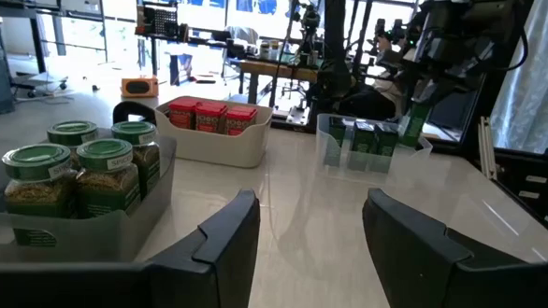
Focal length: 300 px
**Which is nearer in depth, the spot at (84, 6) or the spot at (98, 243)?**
the spot at (98, 243)

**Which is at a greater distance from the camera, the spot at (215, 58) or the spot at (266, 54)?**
the spot at (215, 58)

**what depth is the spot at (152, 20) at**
about 3.12 metres

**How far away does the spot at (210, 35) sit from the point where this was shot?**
about 3.39 metres

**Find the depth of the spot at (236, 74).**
about 3.62 metres

